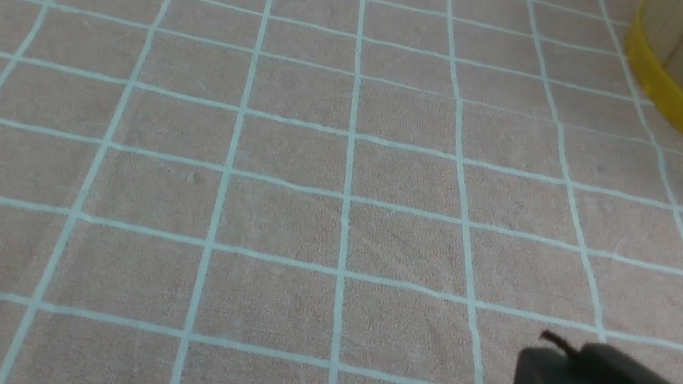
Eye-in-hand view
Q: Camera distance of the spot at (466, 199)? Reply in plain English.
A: Along the camera's viewing axis, the spot at (466, 199) is 33.8 centimetres out.
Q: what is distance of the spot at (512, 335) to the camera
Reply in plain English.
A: The spot at (512, 335) lies at roughly 28.7 centimetres from the camera.
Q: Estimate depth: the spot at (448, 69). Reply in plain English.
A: In this image, the depth of the spot at (448, 69) is roughly 41.3 centimetres.
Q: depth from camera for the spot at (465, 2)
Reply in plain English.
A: The distance between the lens and the spot at (465, 2) is 47.6 centimetres.
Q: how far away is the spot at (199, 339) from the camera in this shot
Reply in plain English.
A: Seen from the camera, the spot at (199, 339) lies at a depth of 24.9 centimetres.
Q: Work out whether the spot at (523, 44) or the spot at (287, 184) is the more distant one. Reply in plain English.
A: Looking at the spot at (523, 44) and the spot at (287, 184), the one further back is the spot at (523, 44).
